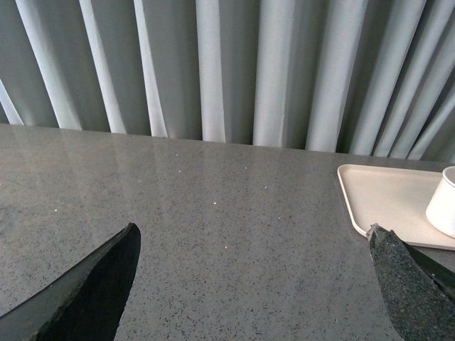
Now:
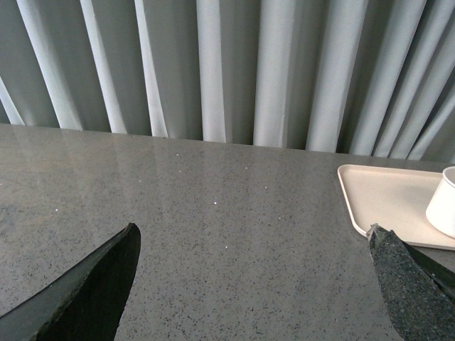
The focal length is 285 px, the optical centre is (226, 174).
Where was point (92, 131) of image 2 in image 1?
[92, 131]
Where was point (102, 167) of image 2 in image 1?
[101, 167]
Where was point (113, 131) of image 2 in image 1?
[112, 131]
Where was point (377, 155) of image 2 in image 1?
[376, 154]
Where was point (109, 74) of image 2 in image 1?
[109, 74]
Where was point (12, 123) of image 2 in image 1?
[11, 123]
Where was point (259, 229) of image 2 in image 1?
[258, 229]
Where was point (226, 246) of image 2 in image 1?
[226, 247]
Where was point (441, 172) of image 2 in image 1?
[440, 172]
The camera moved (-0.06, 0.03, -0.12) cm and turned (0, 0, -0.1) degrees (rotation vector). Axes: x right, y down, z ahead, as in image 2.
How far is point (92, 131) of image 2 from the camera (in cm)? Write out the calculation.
Match in image 1: (92, 131)
Lens distortion: small
Without the rotation = (92, 131) rotated by (0, 0, 0.1) degrees = (92, 131)
Parallax in x = 92 - 92 = 0 px, too small to triangulate
Depth ≈ 78.8 cm
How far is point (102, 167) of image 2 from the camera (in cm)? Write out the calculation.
Match in image 1: (101, 167)
Lens distortion: small
Without the rotation = (101, 167) rotated by (0, 0, 0.1) degrees = (101, 167)
Parallax in x = 101 - 102 = -1 px, too small to triangulate
Depth ≈ 62.0 cm
